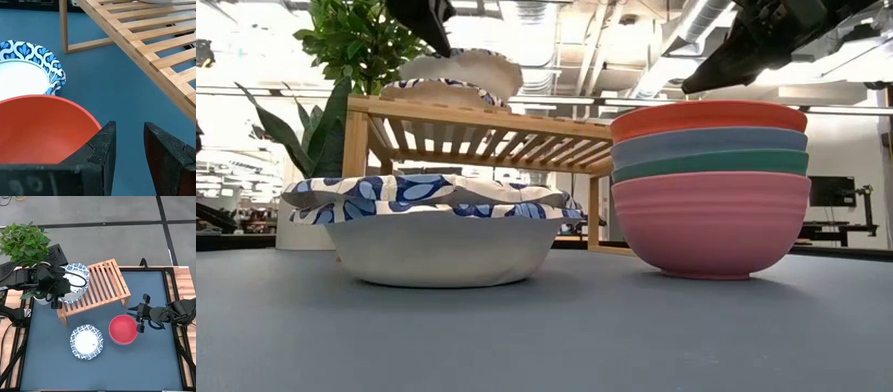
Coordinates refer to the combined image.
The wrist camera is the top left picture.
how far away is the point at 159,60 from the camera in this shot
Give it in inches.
7.8 in
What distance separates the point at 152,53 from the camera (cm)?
20.6 cm
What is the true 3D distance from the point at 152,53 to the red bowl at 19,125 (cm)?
18.2 cm
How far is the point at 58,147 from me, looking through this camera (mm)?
236 mm
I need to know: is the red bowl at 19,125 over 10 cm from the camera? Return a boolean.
True
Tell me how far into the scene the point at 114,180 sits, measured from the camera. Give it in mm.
265 mm
